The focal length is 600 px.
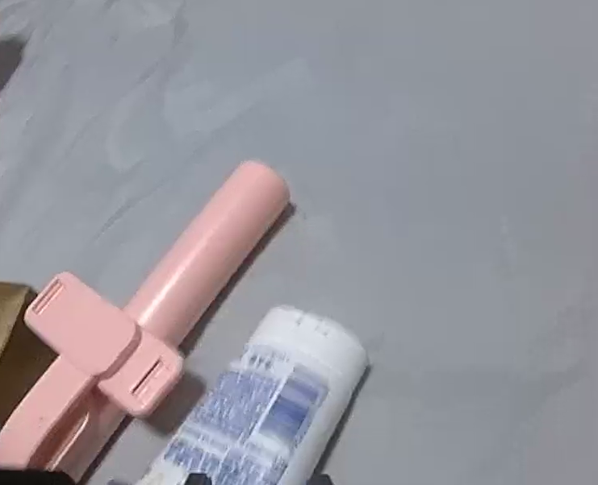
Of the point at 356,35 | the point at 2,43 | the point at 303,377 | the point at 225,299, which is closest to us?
the point at 303,377

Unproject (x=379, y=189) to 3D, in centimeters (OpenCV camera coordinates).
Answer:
(3.5, -2.4, 26.4)

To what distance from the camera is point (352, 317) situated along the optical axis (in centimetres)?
23.0

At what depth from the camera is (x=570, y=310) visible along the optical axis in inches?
8.08

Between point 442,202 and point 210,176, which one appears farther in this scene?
point 210,176

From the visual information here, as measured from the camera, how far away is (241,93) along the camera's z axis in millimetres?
336

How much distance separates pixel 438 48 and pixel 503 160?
92mm

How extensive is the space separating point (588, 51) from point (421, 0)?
109mm

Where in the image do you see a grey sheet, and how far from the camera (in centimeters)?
(430, 70), 30.4 centimeters

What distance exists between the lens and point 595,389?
0.185m

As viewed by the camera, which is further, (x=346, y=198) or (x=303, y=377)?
(x=346, y=198)

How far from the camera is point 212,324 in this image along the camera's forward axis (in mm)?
246

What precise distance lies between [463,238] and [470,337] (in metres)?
0.045

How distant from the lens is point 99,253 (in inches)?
11.49

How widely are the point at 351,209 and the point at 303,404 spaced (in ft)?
0.341

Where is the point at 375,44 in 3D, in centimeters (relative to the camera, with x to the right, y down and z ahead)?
(4.4, -11.4, 33.0)

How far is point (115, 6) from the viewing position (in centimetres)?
47.1

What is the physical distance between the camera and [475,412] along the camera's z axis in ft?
0.634
